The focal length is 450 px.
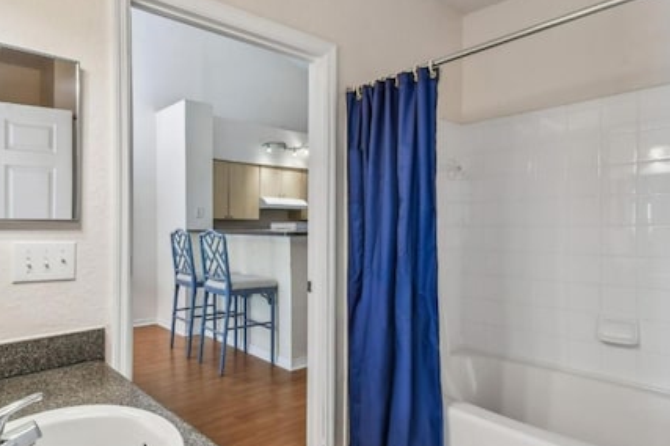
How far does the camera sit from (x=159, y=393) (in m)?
2.95

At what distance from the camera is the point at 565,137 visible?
2.33 meters

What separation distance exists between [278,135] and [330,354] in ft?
13.6

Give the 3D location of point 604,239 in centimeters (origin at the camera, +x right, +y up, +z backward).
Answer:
(125, -8, -220)

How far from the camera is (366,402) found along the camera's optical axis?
1.93 meters

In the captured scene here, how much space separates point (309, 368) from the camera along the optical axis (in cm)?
206

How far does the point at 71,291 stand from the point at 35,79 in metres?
0.61

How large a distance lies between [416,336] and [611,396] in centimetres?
97

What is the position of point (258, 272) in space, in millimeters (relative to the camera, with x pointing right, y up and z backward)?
(-709, -447, -3969)

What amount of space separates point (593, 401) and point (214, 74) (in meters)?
5.00

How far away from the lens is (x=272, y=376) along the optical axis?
3.41 meters

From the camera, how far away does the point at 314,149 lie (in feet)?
6.75

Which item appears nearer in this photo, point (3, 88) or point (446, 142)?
point (3, 88)

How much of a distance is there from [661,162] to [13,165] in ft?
8.07

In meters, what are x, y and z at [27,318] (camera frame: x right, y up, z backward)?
(-0.86, -0.27, -1.17)

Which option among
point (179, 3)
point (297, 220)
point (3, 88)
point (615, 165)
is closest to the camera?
point (3, 88)

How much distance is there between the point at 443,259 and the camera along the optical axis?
2.64m

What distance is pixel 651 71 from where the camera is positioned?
2109 mm

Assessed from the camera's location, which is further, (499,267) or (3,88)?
(499,267)

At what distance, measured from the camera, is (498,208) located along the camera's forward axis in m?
2.58

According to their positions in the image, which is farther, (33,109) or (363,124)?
(363,124)

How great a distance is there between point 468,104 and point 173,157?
323 cm

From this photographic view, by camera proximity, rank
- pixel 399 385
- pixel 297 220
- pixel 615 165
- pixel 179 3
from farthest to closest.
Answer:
pixel 297 220
pixel 615 165
pixel 399 385
pixel 179 3
